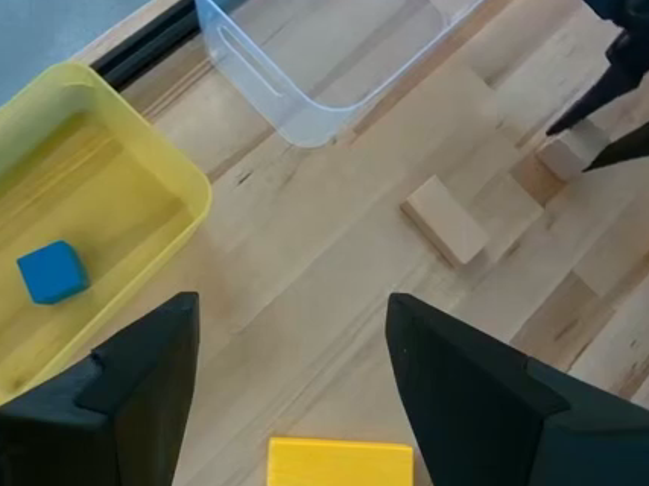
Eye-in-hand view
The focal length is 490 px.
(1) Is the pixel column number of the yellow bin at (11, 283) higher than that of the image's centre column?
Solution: no
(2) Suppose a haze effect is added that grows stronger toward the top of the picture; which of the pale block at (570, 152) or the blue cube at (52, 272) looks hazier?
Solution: the pale block
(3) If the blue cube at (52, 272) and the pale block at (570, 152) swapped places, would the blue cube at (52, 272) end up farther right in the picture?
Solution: yes
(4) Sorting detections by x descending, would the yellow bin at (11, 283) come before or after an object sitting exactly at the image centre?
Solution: after
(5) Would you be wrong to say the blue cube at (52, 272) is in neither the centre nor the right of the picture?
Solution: no
